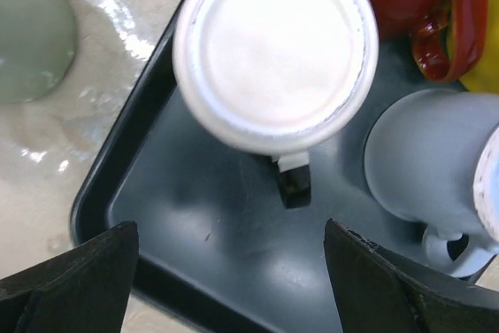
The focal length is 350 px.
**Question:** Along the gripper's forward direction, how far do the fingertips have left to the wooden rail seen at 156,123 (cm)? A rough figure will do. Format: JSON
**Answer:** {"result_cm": null}

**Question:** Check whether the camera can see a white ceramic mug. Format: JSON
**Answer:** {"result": true}

